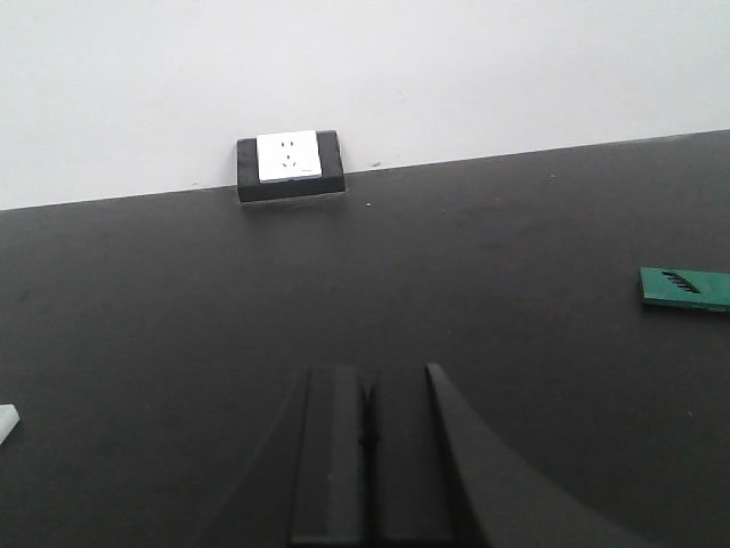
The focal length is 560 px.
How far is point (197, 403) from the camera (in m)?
0.373
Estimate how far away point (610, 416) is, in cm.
33.8
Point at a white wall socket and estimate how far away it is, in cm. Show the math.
Location: (288, 156)
Endpoints: (258, 159), (318, 153)
Span in pixels = sqrt((318 - 258)^2 + (159 - 153)^2) = 60 px
True span: about 8.2 cm
Distance = focal length * true span / span in pixels = 560 * 8.2 / 60 = 76.5 cm
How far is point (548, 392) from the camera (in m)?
0.359
